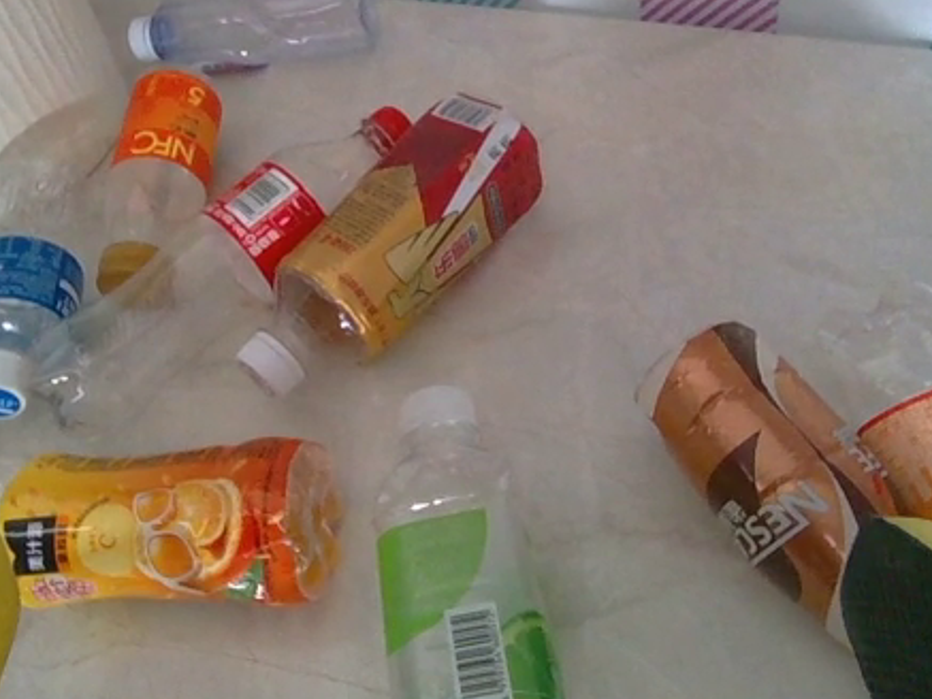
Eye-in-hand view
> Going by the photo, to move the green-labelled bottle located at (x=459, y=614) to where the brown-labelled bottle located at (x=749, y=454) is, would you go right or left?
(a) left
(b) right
(b) right
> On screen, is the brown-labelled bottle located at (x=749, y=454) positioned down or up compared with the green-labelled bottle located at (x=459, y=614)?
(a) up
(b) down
(a) up
